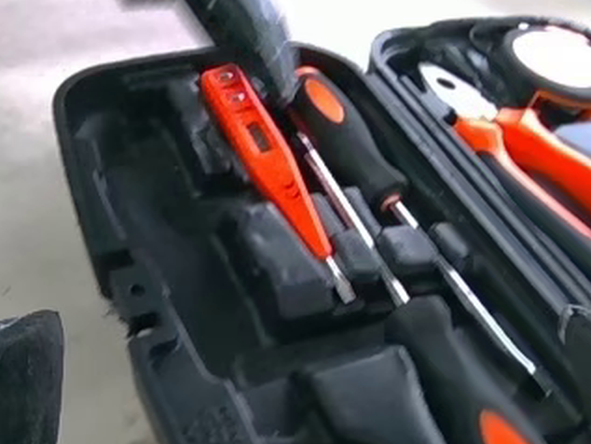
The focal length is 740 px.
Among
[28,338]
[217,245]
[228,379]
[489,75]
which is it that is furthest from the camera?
[489,75]

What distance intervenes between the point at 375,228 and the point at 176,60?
111mm

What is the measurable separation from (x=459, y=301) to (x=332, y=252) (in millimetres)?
47

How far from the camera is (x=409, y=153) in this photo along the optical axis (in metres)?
0.300

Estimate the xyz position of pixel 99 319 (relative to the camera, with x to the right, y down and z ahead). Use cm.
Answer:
(-6.7, 3.4, 24.7)

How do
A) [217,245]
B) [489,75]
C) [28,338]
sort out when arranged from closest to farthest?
[28,338] < [217,245] < [489,75]

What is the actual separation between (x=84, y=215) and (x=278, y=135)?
83 mm

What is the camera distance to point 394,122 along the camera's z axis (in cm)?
30.6

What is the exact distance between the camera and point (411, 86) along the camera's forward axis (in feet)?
1.045

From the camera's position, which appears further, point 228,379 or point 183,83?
point 183,83

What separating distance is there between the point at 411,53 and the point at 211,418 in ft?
0.706

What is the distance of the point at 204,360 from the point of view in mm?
231

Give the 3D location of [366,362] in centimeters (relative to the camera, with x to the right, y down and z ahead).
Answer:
(2.2, 4.3, 22.8)

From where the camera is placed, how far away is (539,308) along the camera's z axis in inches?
9.99

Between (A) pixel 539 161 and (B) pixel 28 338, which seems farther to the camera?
(A) pixel 539 161

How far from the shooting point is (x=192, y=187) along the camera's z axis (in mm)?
287

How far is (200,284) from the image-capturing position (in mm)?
254

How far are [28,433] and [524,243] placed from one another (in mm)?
216

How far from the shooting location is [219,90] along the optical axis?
0.973 feet

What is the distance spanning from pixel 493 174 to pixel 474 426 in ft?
0.360

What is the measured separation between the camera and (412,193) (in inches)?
11.39

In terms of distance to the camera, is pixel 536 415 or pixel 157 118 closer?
pixel 536 415

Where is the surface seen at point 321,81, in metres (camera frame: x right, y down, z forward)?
(0.011, -0.059, 0.316)
